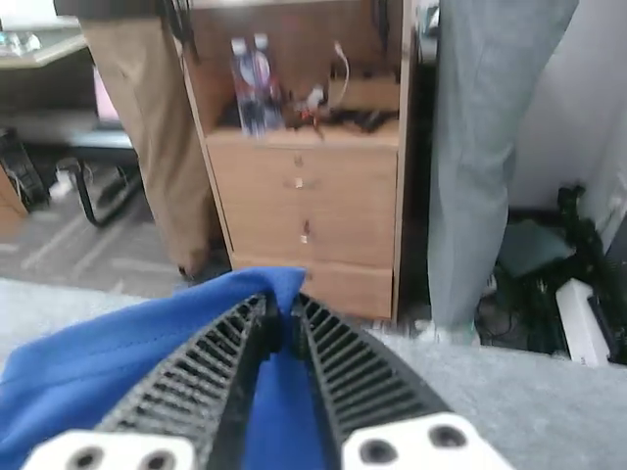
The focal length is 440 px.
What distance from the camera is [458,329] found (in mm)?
1170

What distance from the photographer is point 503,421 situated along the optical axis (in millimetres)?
367

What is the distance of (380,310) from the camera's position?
1.350 m

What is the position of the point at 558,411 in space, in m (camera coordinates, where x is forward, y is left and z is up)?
(0.371, -0.208, -0.151)

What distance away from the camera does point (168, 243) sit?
1470 millimetres

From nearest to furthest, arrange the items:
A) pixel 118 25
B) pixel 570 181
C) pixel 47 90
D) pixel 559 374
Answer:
pixel 559 374
pixel 118 25
pixel 570 181
pixel 47 90

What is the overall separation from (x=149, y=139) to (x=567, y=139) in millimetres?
1188

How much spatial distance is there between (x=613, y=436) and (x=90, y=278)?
5.302 feet

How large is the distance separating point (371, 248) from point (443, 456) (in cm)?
115.1

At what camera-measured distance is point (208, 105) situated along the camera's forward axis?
1138 millimetres

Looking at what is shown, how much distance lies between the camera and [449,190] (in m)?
0.963

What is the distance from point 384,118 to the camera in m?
1.095

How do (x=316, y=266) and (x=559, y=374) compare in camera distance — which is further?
(x=316, y=266)

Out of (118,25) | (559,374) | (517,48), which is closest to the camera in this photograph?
(559,374)

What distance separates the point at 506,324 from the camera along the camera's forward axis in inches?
48.62

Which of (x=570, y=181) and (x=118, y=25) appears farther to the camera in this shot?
(x=570, y=181)

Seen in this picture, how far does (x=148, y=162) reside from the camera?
1.282m

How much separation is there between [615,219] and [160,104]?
4.034 feet

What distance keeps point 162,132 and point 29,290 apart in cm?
78.9

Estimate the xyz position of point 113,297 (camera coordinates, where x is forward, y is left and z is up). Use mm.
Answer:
(496, 216, -75)

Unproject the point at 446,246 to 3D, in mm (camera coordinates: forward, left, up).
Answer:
(1055, -327, -39)

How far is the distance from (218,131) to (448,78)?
0.572 m

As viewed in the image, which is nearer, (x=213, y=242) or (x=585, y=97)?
(x=585, y=97)
